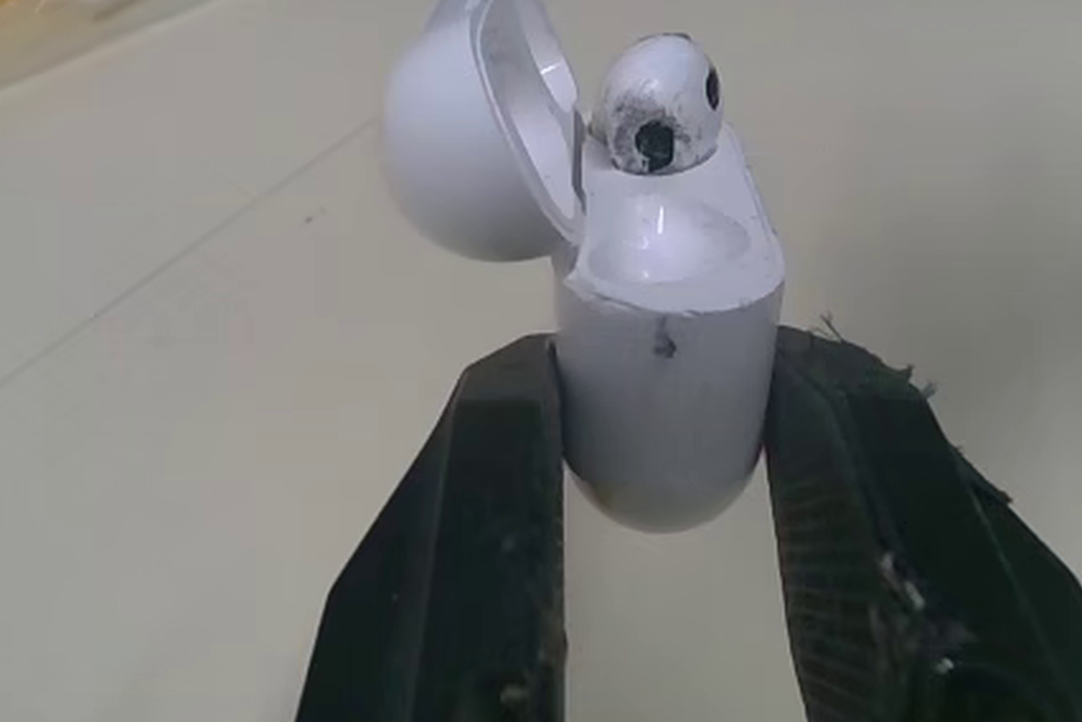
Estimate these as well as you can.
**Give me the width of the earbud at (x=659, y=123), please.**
Looks like 1.1 centimeters.

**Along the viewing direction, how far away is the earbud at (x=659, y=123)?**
Depth: 8.7 centimeters.

